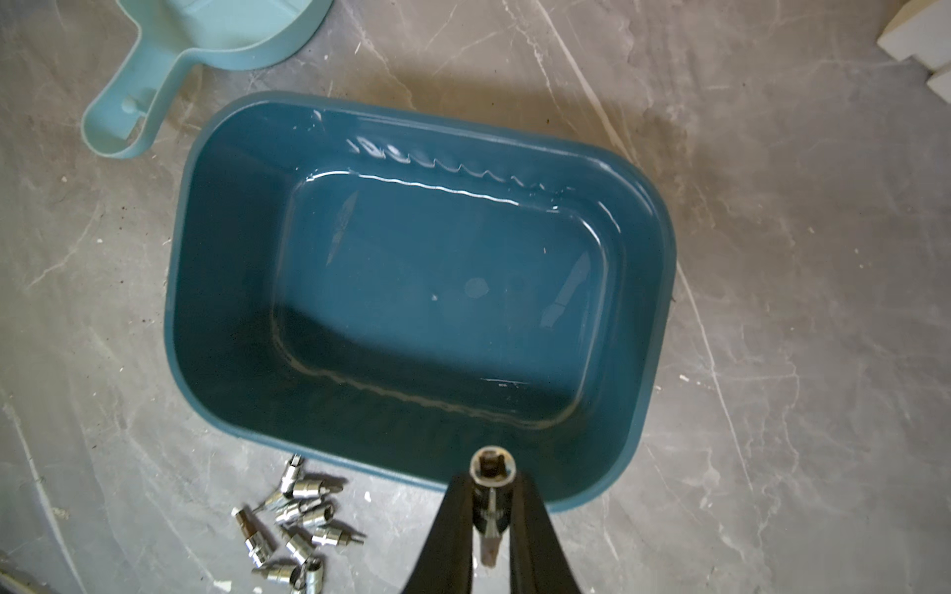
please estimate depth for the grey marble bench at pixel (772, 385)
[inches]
8.4in.
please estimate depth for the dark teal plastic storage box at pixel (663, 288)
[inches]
6.2in.
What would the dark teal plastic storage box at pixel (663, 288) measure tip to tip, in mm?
253mm.
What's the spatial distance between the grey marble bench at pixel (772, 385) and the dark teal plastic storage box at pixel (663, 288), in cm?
12.7cm.
